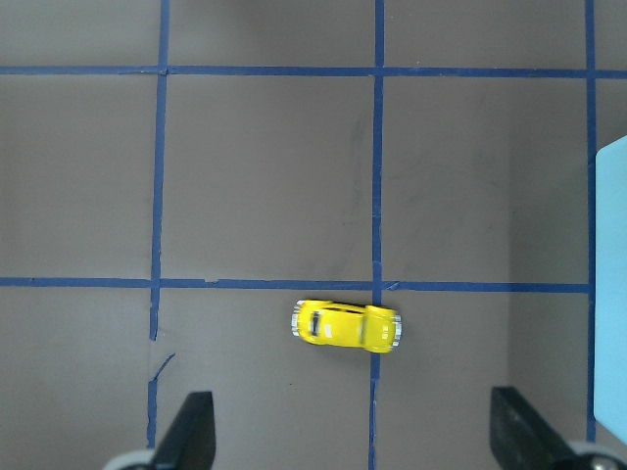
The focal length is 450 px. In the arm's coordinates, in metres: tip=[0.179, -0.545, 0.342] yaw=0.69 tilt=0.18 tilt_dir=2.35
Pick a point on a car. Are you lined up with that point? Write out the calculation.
Car: at (323, 322)
Going straight down, the gripper lands at: (334, 316)
Gap right in the picture: about -0.011 m
Gap up in the picture: about -0.007 m
Picture right, in the arm's axes = (cos(yaw), sin(yaw)) = (cos(0.69), sin(0.69)) = (0.771, 0.637)
Picture up, in the arm's axes = (-sin(yaw), cos(yaw)) = (-0.637, 0.771)
Move = gap right * picture right + gap up * picture up = -0.011 * (0.771, 0.637) + (-0.007) * (-0.637, 0.771) = (-0.004, -0.012) m
Goal = tip + move = (0.179, -0.545) + (-0.004, -0.012) = (0.175, -0.557) m
Length of the move = sqrt((-0.004)^2 + (-0.012)^2) = 0.013 m
Lined up (within 0.02 m)? 0.013 < 0.02, so yes
